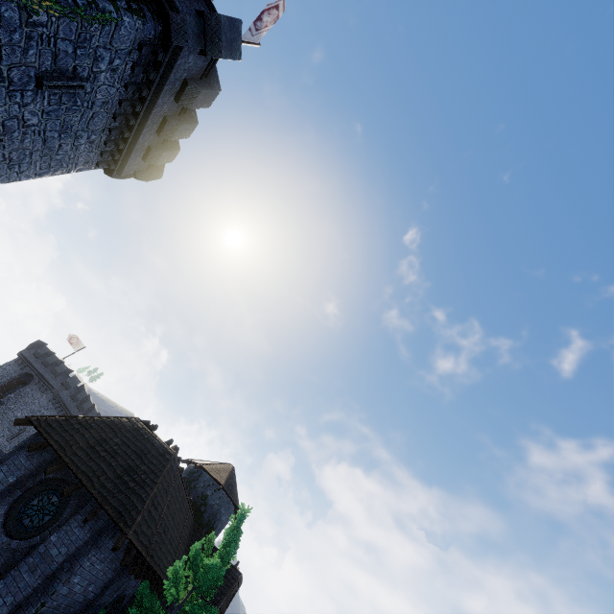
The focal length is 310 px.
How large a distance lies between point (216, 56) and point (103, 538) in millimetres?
18876

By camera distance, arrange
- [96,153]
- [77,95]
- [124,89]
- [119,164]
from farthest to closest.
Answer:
1. [119,164]
2. [96,153]
3. [124,89]
4. [77,95]

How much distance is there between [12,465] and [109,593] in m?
6.35

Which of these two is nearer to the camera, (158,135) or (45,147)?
(45,147)

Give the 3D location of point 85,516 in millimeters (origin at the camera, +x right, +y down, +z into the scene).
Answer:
(-7704, 7303, 10695)

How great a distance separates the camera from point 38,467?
12.3m

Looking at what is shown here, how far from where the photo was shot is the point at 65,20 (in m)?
9.27

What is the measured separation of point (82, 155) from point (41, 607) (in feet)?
60.5

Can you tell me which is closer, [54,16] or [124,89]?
[54,16]

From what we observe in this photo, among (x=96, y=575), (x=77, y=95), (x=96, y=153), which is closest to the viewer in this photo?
(x=96, y=575)

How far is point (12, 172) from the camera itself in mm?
14234

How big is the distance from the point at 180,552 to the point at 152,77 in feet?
82.4

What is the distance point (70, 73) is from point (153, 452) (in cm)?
1558

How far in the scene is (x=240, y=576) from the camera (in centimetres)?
2069

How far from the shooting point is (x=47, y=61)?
10164 mm

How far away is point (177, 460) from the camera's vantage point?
15312mm

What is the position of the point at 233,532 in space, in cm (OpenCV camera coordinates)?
(-332, 1022, 1388)

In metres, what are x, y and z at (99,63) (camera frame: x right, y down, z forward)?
(-7.61, -8.91, 11.24)

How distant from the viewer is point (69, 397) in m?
44.0

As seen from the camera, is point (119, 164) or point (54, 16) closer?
point (54, 16)

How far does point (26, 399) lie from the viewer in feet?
134

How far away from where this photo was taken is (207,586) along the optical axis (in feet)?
43.2

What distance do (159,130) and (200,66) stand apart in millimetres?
4247
